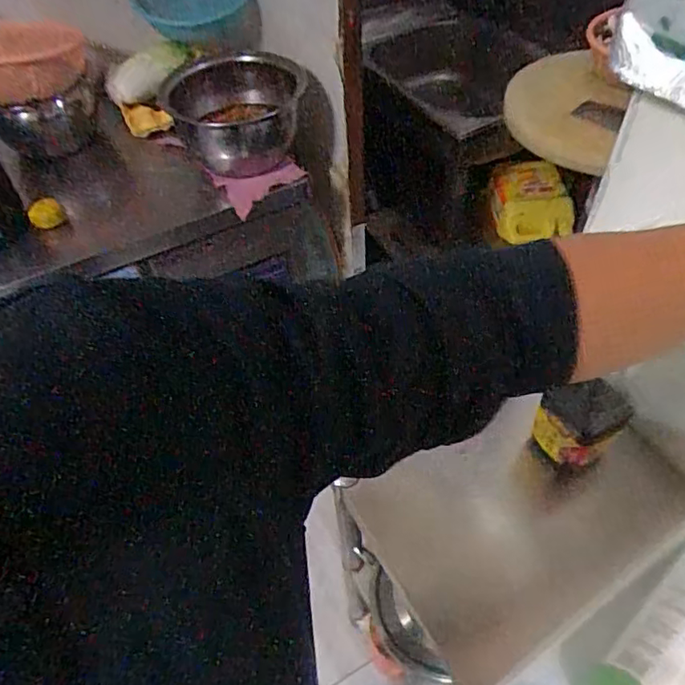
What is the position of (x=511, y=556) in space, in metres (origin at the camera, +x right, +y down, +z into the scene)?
(0.288, 0.365, 0.977)

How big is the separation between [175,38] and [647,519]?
113.7 centimetres

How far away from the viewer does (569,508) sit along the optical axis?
0.909 m

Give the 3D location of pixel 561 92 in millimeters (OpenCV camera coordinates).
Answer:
(402, -458, 1050)

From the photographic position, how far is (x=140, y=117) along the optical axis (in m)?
1.055

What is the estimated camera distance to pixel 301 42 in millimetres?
1039

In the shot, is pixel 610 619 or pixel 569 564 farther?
pixel 569 564

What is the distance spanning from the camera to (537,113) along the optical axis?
1.087 m

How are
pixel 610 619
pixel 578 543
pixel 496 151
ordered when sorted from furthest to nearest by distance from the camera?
pixel 496 151
pixel 578 543
pixel 610 619

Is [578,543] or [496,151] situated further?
[496,151]

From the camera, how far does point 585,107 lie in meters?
1.062

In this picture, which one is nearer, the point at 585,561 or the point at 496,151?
the point at 585,561

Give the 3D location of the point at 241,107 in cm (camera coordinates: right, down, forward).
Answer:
(-18.3, -42.4, 103.1)

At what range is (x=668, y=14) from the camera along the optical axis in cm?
46.3

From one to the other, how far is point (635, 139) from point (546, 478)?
20.23 inches

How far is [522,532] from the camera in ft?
3.151

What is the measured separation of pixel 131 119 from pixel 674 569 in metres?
1.084

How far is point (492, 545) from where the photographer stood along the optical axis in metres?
0.990

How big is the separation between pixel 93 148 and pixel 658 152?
2.968 feet

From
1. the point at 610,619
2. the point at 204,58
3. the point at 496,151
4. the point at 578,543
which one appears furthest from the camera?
the point at 496,151

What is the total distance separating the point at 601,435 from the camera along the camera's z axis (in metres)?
0.666

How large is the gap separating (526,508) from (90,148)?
38.75 inches

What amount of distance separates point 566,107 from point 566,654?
92.3 centimetres
